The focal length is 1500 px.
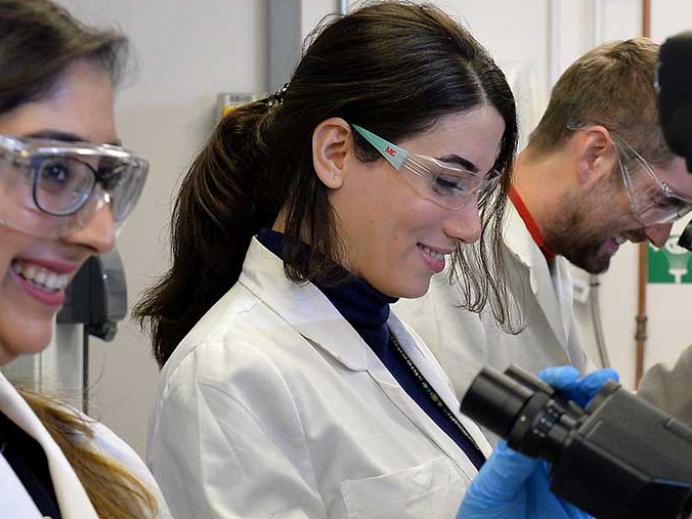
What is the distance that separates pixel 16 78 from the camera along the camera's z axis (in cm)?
108

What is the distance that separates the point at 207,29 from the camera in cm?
447

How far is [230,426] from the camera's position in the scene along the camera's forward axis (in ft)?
4.98

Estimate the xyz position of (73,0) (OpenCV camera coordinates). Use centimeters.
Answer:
(-77, -74, 438)

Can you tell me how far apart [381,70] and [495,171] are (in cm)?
27

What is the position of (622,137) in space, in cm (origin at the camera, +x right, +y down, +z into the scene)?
(46, -20, 246)

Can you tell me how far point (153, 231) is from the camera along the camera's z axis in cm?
450

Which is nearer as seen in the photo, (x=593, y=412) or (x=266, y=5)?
(x=593, y=412)

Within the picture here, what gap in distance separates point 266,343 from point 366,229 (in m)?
0.20

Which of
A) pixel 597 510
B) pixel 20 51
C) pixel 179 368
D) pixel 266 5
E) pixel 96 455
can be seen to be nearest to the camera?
pixel 597 510

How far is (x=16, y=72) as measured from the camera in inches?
42.7

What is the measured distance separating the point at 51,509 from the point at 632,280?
3.49m

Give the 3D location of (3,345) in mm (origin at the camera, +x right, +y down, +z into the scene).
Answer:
(-246, 62, 1113)

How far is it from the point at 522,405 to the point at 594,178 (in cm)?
164

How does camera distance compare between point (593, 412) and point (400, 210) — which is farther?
point (400, 210)

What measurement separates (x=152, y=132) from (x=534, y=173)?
208cm

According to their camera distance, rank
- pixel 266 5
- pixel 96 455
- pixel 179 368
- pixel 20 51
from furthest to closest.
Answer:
1. pixel 266 5
2. pixel 179 368
3. pixel 96 455
4. pixel 20 51

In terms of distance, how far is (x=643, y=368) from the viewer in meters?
4.51

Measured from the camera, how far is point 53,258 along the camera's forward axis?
112 centimetres

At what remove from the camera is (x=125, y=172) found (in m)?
1.15

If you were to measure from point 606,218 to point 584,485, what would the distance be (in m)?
1.71

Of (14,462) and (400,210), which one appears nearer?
(14,462)

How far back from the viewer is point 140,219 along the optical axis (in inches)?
176
